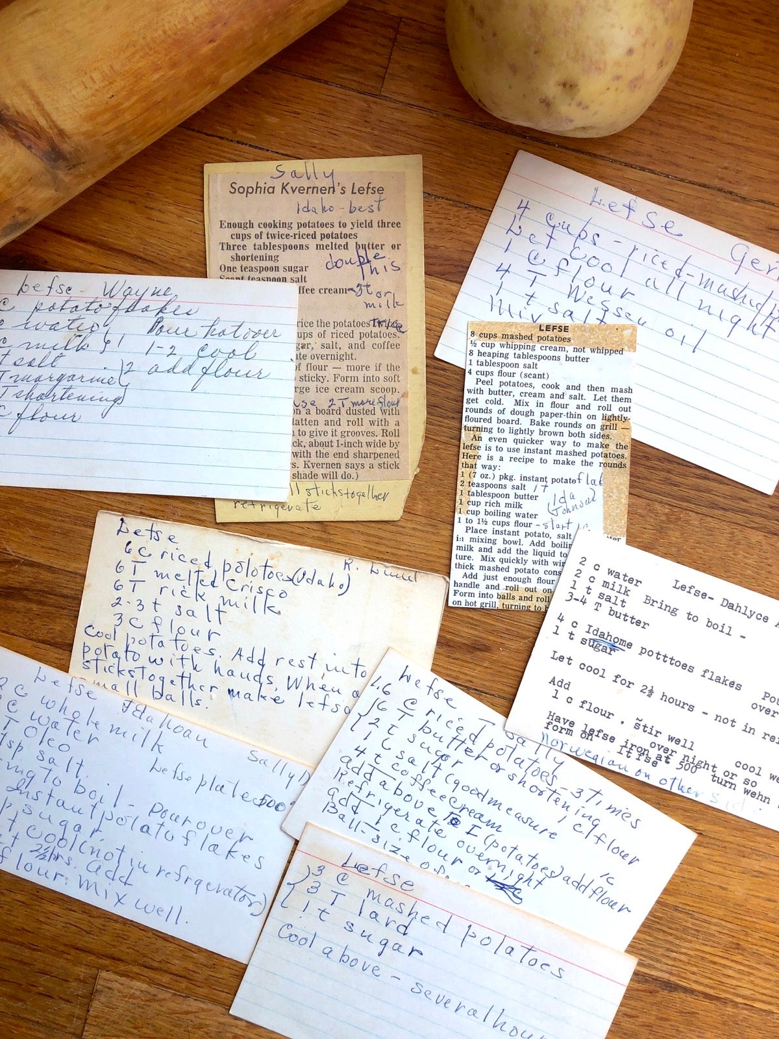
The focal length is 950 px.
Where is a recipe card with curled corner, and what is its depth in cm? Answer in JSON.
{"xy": [488, 806], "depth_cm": 33.2}
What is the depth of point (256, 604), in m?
0.34
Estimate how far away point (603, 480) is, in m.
0.33
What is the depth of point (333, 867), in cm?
33.4
